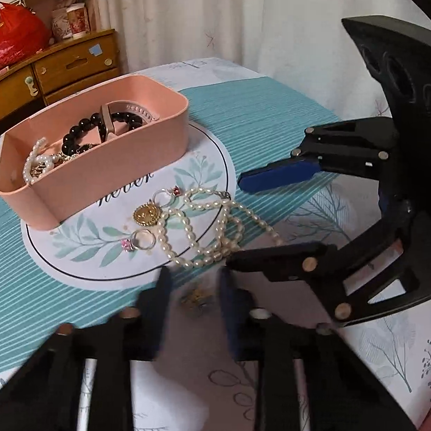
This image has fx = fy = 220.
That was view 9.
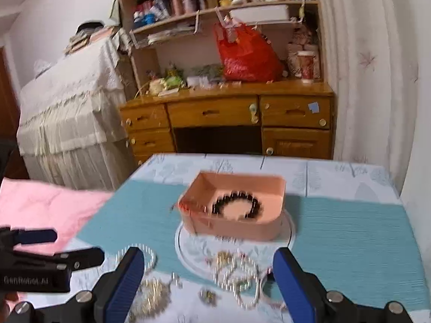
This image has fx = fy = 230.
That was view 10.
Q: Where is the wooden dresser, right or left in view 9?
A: Left.
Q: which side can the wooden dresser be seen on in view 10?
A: Right.
